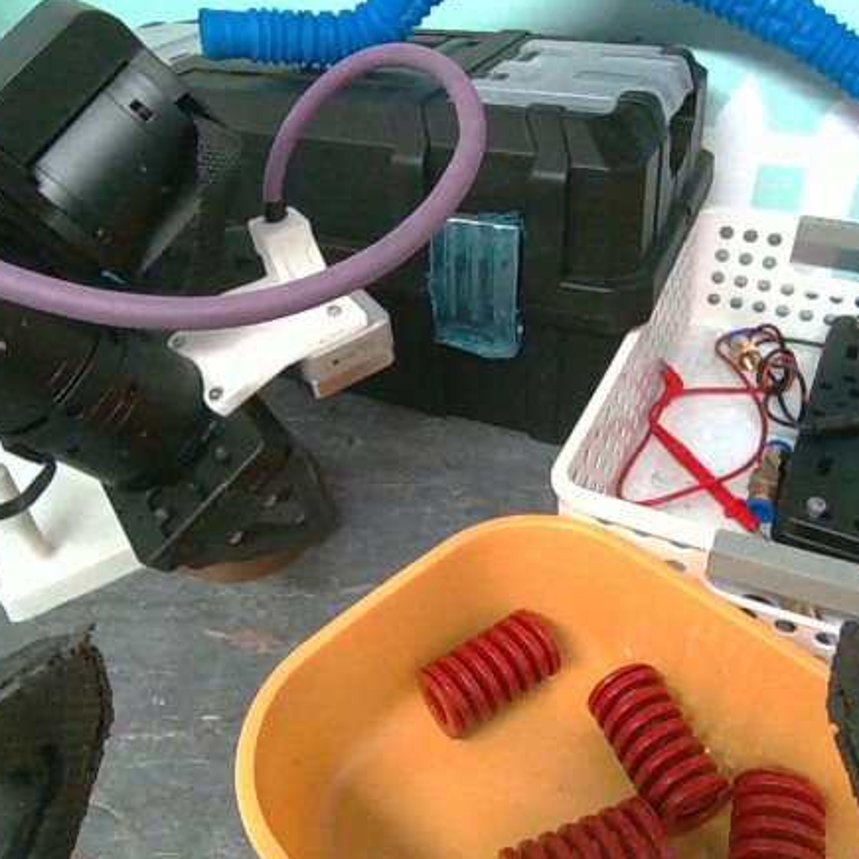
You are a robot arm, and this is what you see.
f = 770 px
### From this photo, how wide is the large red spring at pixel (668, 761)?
27 mm.

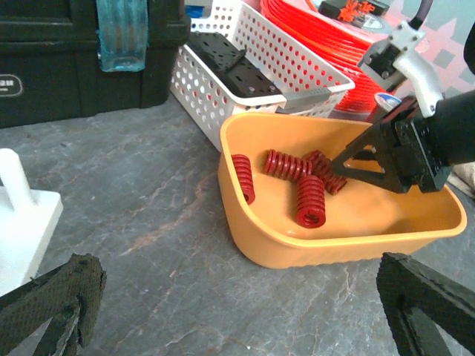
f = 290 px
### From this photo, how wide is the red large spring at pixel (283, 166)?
29 mm.

